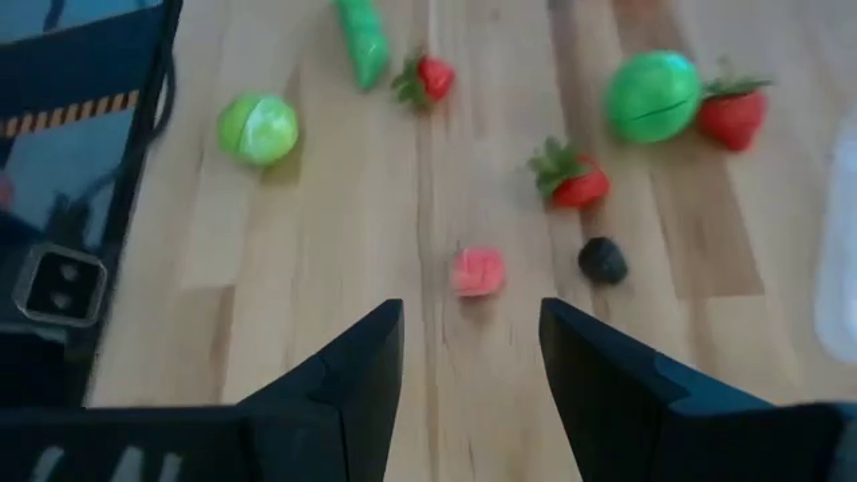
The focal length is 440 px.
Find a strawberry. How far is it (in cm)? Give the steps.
Position in the image: (572, 181)
Opposite edges: (550, 199), (586, 154)
Span in the image = sqrt((586 - 550)^2 + (199 - 154)^2) = 58 px
Real span: about 3.2 cm
Depth = focal length * real span / span in the image = 440 * 3.2 / 58 = 24.3 cm
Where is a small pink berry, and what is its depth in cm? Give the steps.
Position in the image: (477, 267)
Opposite edges: (453, 272), (504, 272)
Span in the image = 504 - 453 = 51 px
Real span: about 2.9 cm
Depth = focal length * real span / span in the image = 440 * 2.9 / 51 = 25.0 cm
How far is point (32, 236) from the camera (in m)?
0.326
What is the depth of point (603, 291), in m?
0.241
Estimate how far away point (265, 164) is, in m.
0.296
